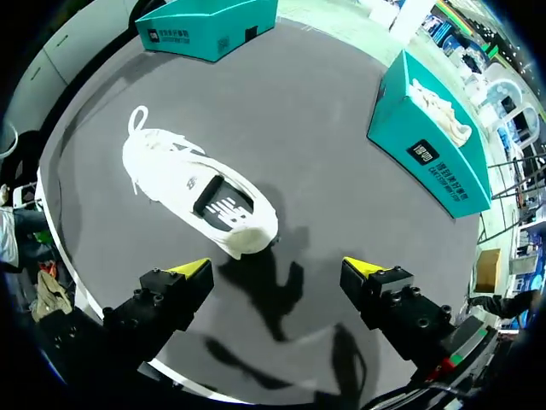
<question>I'd like the distance from the camera to point [200, 79].</question>
<answer>0.322 m</answer>
<question>What's the depth to point [224, 283]?</question>
<answer>0.240 m</answer>
<question>Point [341, 295]: less than 0.2 m from camera? Write 1 for yes and 0 for no.</question>
<answer>0</answer>
<question>Where along the depth axis is point [141, 108], counting from the camera?</question>
<answer>0.291 m</answer>
<question>what's the real distance point [329, 183] to point [200, 79]</question>
<answer>0.359 m</answer>
<question>Length of the straight line joining point [224, 283] and point [341, 295]?</question>
<answer>0.188 m</answer>
<question>So how far is point [236, 160] from point [190, 84]?</question>
<answer>0.234 m</answer>
